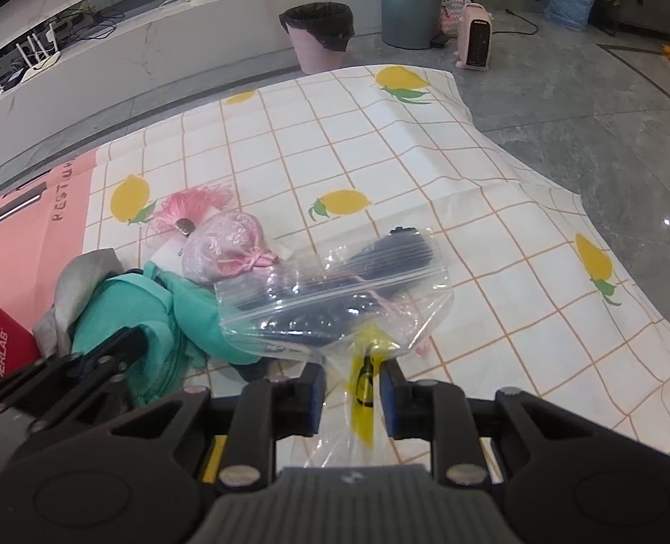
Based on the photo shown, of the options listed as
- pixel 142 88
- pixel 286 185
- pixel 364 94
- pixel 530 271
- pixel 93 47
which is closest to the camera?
pixel 530 271

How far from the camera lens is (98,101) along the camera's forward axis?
1.28m

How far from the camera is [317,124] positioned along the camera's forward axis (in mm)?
383

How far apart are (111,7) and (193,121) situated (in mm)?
1498

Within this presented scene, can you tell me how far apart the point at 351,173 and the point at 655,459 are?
12.49 inches

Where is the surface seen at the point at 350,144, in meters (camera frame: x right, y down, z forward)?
(0.014, -0.124, 0.360)

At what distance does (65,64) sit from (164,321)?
1.55 meters

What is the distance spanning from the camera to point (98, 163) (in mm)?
384

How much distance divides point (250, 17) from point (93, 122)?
2.490ft

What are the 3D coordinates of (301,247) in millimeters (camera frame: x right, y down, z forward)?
(-26, -18, 294)

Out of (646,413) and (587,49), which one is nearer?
(646,413)

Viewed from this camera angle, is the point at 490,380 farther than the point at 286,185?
No

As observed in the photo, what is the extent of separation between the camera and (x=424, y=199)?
301 millimetres

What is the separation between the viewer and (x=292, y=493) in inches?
2.08

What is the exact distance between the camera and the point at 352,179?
0.33 meters

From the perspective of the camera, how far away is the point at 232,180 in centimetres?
34.9

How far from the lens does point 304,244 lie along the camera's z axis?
295 mm

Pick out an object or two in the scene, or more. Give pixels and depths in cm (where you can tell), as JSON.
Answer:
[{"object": "clear zip bag", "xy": [335, 296]}, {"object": "lemon-print cover", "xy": [515, 260], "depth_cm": 26.8}, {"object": "desk", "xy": [464, 183], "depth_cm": 30.8}]
